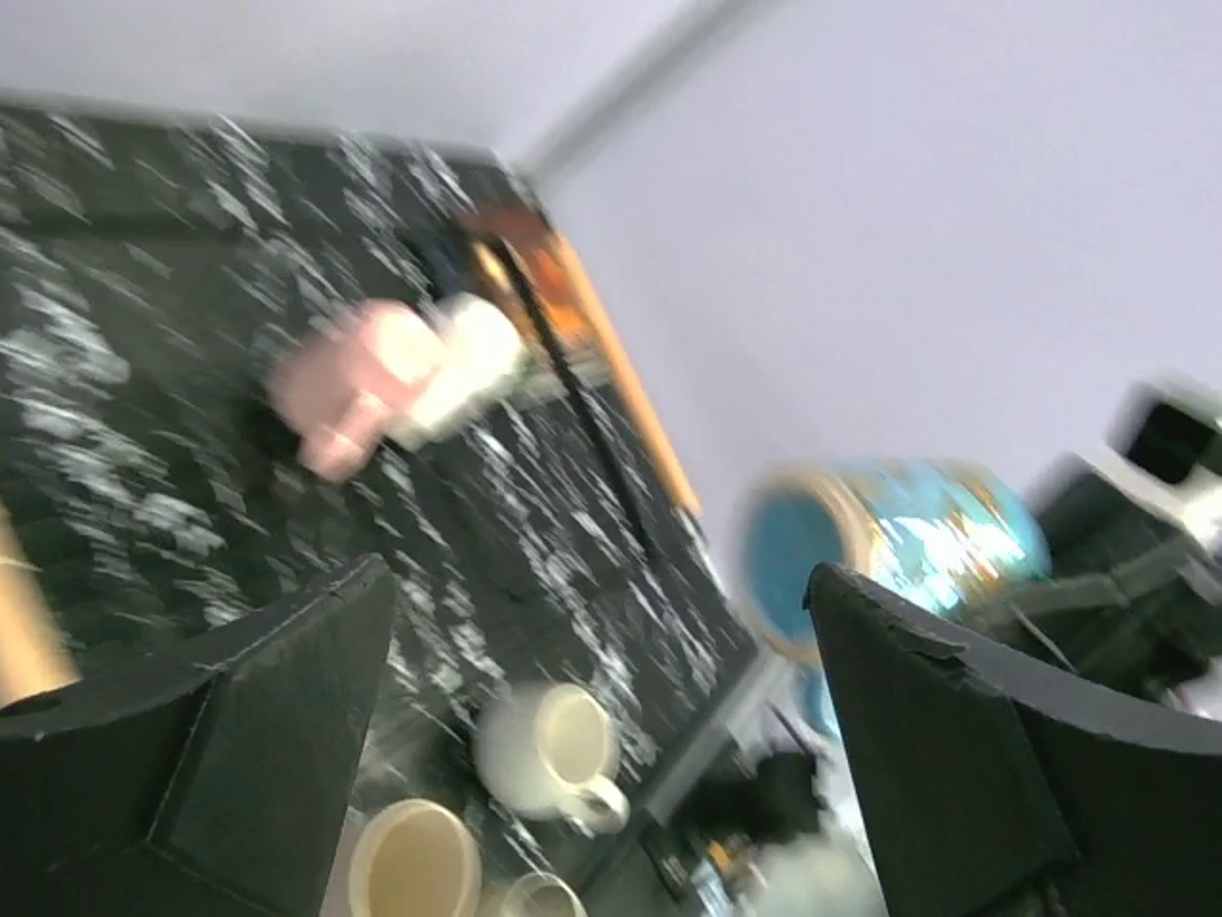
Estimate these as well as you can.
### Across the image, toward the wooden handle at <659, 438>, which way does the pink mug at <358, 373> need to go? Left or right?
Right.

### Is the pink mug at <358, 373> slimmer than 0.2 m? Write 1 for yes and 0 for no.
1

